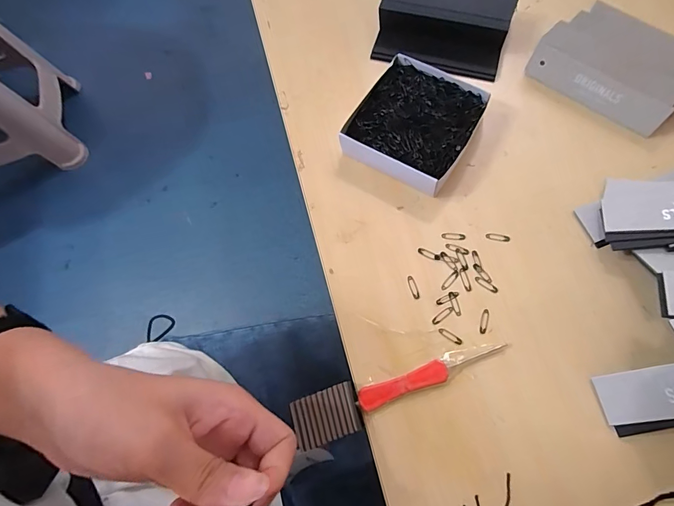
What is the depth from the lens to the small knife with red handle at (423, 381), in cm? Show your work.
Opposite edges: (358, 403), (507, 344)
Physical size parallel to the image plane ≈ 11.5 cm
Apparent size = √((507 - 358)² + (403 - 344)²) = 160 px
Focal length ≈ 380 px
Distance = focal length × physical size / apparent size = 380 × 11.5 / 160 = 27.3 cm
